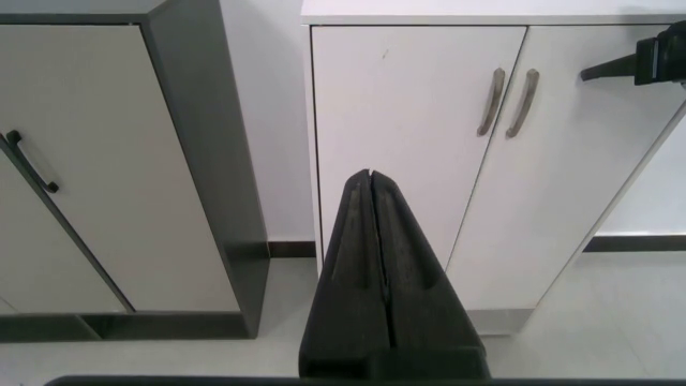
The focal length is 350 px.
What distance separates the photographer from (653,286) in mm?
1025

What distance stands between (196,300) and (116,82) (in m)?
0.507

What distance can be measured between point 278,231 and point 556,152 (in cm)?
74.1

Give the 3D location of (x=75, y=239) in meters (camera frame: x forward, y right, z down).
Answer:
(0.642, -0.497, 0.077)

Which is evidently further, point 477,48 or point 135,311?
point 135,311

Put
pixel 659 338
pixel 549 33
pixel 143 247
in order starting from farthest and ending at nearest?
pixel 659 338 → pixel 143 247 → pixel 549 33

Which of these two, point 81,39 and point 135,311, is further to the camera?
point 135,311

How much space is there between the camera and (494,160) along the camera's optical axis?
526 millimetres

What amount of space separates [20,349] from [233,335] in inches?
21.39

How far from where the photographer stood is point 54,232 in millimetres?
629

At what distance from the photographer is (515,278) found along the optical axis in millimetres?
741

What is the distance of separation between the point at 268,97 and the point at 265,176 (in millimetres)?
221

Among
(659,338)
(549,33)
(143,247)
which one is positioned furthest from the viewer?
(659,338)

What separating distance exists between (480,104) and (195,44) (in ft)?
1.408

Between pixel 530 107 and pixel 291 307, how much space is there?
77.8 centimetres

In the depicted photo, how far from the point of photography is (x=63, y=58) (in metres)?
0.426

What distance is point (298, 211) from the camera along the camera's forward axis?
97.6 cm

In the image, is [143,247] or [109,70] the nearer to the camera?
[109,70]

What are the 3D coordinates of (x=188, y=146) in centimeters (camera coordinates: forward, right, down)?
(51.8, -23.0, -7.8)

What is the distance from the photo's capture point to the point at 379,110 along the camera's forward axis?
1.529 feet

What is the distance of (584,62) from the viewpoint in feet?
1.409

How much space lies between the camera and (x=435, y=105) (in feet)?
1.519

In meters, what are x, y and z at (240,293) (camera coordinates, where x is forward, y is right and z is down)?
(0.782, -0.229, 0.213)
